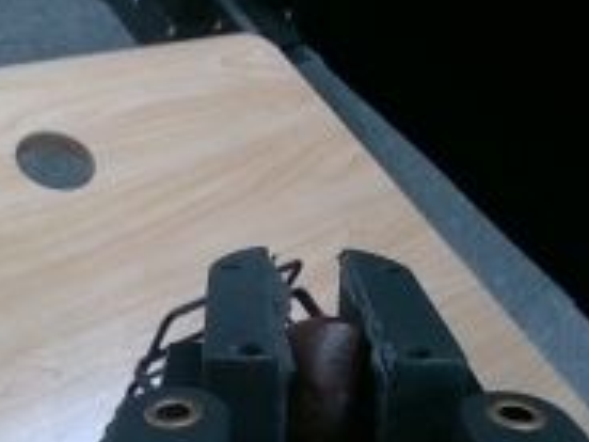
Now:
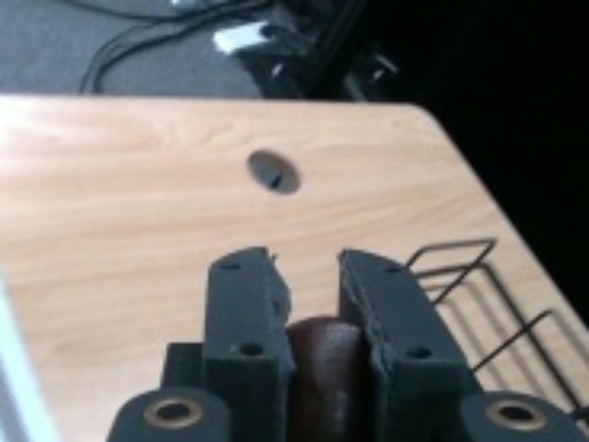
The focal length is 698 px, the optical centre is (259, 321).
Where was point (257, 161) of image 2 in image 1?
[29, 151]
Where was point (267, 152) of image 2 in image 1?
[43, 135]
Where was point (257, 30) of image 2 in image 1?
out of view
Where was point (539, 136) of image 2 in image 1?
[428, 32]
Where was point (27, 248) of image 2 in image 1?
out of view
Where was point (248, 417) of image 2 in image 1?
on the gripper
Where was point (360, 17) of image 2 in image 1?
out of view
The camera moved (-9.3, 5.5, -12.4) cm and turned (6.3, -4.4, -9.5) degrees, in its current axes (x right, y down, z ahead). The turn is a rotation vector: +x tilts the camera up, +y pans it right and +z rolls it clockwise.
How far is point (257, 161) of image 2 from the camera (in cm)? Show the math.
In image 1: (29, 151)
Lens distortion: small
Without the rotation = (29, 151) rotated by (-6.3, 4.4, 9.5) degrees = (115, 203)
Shift in x = 115 - 257 = -142 px
Pixels from centre = 115 - 259 = -144 px
Depth = (focal length · move right - pixels from centre · move ahead) / shift = (698 · (-9.3) - (-144) · (-12.4)) / (-142) = (-6491.4 - 1785.6) / (-142) = -8277 / (-142) = 58.3 cm
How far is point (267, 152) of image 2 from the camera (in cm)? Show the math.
In image 1: (43, 135)
Lens distortion: small
Without the rotation = (43, 135) rotated by (-6.3, 4.4, 9.5) degrees = (131, 190)
Shift in x = 131 - 267 = -136 px
Pixels from centre = 131 - 259 = -128 px
Depth = (focal length · move right - pixels from centre · move ahead) / shift = (698 · (-9.3) - (-128) · (-12.4)) / (-136) = (-6491.4 - 1587.2) / (-136) = -8078.6 / (-136) = 59.4 cm
